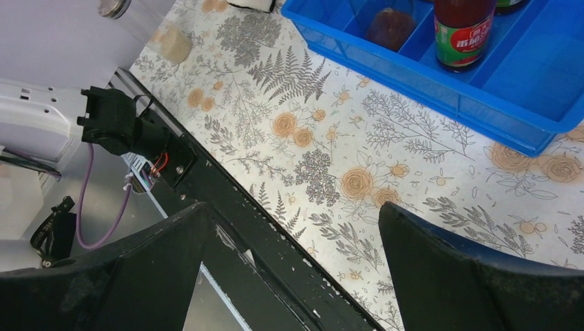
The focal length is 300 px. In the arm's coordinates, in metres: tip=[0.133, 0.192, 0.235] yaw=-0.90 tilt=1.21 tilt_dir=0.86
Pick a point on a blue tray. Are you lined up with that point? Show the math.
Blue tray: at (542, 58)
Going straight down, the gripper lands at: (385, 235)
Error right in the picture ~ 0.182 m
Error up in the picture ~ 0.179 m
Picture right, in the arm's axes = (cos(yaw), sin(yaw)) = (cos(-0.90), sin(-0.90)) = (0.622, -0.783)
Picture up, in the arm's axes = (-sin(yaw), cos(yaw)) = (0.783, 0.622)
Move = error right * picture right + error up * picture up = 0.182 * (0.622, -0.783) + 0.179 * (0.783, 0.622) = (0.253, -0.031) m
New position = tip + move = (0.133, 0.192) + (0.253, -0.031) = (0.386, 0.161) m
Length of the move = sqrt(0.253**2 + (-0.031)**2) = 0.255 m
Lined up (within 0.02 m)? 0.255 >= 0.02, so no
